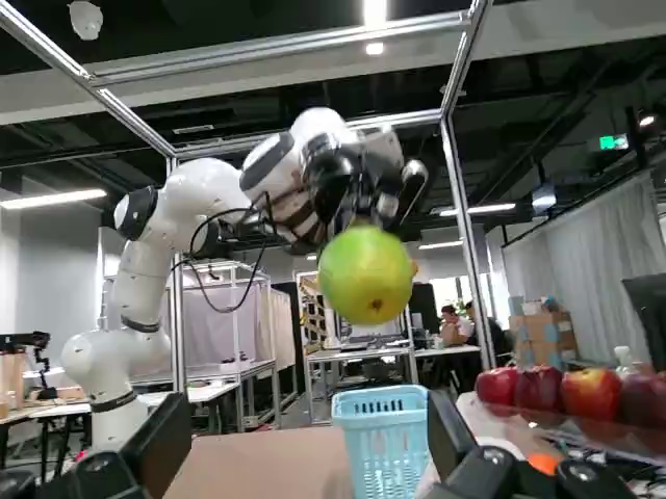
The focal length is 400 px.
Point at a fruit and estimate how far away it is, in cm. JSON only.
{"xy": [366, 270], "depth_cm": 32.0}
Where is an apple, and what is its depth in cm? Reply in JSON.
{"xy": [495, 384], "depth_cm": 62.7}
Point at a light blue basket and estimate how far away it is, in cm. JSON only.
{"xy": [382, 421], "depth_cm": 75.6}
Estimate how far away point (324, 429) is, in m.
1.371
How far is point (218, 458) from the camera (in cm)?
116.5
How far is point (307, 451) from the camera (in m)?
1.157
